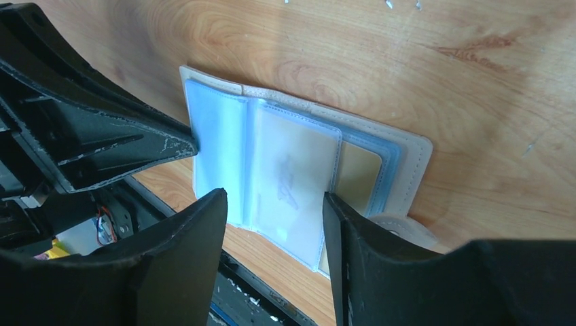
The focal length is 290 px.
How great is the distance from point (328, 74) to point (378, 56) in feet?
0.082

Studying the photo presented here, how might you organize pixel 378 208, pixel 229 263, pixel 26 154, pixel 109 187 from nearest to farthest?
pixel 378 208 < pixel 26 154 < pixel 229 263 < pixel 109 187

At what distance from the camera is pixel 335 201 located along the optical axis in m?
0.123

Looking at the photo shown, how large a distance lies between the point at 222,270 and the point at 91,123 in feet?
0.582

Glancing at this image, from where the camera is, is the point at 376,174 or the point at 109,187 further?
the point at 109,187

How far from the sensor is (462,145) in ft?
0.378

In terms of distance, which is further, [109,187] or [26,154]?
[109,187]

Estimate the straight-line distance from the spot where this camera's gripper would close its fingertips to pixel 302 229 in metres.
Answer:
0.041

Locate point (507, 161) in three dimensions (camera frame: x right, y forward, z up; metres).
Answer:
(0.083, 0.108, 0.000)

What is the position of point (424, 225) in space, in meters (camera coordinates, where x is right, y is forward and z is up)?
(0.066, 0.137, -0.030)

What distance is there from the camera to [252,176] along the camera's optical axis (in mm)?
187

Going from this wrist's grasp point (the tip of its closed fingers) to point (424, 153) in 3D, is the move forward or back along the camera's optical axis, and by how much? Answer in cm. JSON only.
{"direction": "back", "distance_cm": 2.5}

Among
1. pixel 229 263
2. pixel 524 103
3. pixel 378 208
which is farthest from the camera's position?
pixel 229 263

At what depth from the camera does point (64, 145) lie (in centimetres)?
17.2

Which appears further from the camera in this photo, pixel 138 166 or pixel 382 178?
pixel 138 166

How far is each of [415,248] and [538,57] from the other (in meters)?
0.076

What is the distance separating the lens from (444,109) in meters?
0.114

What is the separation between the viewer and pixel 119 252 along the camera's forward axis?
69 mm

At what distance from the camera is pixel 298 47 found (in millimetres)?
142

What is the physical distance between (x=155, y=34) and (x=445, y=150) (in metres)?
0.196

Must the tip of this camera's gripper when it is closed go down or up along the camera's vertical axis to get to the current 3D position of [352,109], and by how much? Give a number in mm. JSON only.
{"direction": "up", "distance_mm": 43}

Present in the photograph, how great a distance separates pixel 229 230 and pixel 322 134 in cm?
13.3

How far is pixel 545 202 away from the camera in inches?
4.17

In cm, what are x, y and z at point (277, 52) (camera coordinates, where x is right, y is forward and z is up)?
(-0.4, 15.0, 5.6)

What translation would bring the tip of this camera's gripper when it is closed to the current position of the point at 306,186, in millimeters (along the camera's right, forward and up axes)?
(18, 16, 4)

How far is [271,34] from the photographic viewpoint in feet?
0.487

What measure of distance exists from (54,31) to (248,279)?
0.231 m
